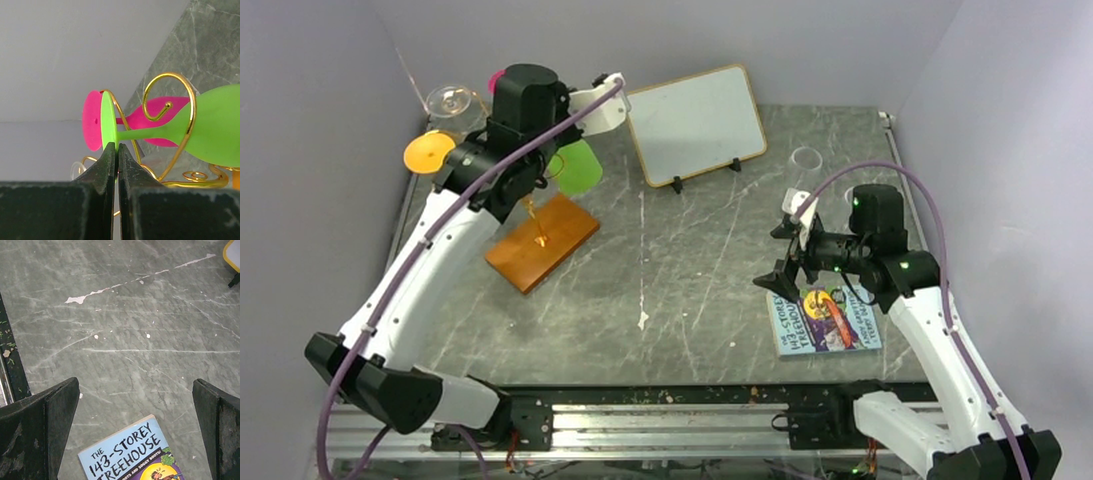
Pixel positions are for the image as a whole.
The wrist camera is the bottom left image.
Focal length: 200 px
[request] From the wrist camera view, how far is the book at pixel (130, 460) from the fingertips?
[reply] My estimate: 202 millimeters.
